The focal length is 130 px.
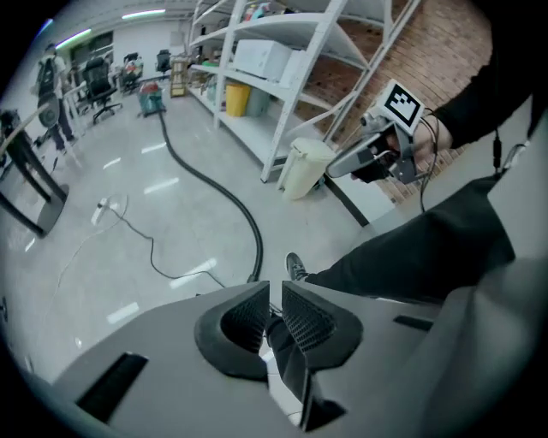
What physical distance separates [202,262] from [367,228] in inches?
50.35

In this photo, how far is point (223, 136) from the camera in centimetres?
114.9

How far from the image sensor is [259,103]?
3.588 feet

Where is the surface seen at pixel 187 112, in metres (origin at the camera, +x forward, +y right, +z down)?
(1.264, -1.199, -1.439)

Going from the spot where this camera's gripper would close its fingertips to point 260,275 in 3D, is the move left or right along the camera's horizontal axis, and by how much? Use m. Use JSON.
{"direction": "left", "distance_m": 0.087}

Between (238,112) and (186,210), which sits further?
(238,112)

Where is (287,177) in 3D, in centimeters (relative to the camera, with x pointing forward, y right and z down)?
(87.4, 8.0, -28.4)

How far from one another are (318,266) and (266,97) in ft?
5.50

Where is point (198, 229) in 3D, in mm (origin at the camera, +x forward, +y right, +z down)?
(662, -431, 63)

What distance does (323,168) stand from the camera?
2.586ft

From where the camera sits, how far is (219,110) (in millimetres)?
1078

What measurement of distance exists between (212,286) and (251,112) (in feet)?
5.12

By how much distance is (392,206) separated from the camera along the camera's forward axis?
0.90 meters

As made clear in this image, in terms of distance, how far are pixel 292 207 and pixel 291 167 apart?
0.968 ft

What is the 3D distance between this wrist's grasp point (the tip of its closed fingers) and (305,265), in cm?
71.1

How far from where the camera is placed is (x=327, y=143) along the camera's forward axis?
1062 millimetres

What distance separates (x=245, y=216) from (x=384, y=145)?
73.1 centimetres

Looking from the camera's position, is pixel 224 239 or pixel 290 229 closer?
pixel 224 239

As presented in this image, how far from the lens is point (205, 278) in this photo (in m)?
0.56

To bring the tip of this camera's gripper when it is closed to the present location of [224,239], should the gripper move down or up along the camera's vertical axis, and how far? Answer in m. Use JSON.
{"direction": "down", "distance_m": 0.066}

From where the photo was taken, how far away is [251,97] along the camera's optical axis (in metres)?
1.00

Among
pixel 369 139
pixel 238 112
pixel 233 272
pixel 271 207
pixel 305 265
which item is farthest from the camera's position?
pixel 238 112

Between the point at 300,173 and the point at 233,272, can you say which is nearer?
the point at 233,272

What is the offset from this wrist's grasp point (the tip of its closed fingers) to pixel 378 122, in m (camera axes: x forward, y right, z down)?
(0.045, 0.164, -0.215)

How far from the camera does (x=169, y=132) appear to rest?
3.221ft

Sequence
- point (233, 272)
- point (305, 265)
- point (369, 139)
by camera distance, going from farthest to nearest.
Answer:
1. point (305, 265)
2. point (233, 272)
3. point (369, 139)

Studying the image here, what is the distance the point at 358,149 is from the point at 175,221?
85.0 cm
